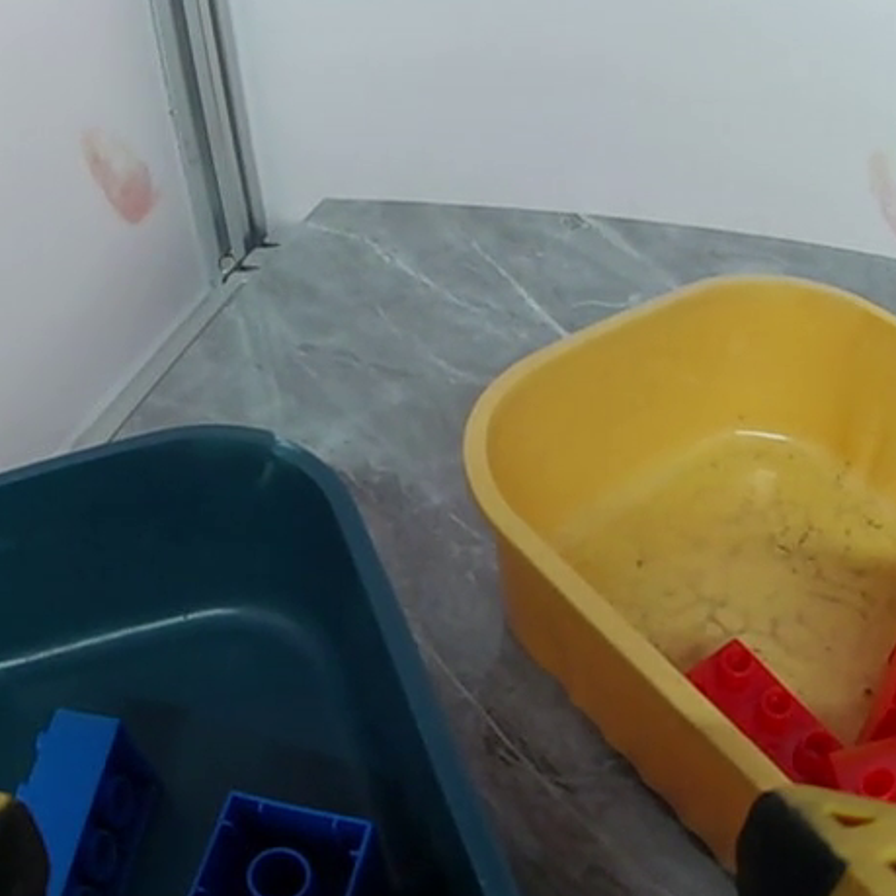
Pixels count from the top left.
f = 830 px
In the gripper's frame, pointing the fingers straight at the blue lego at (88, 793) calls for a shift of 7.4 cm left and 6.7 cm down.
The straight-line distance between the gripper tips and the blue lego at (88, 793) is 11.4 cm.
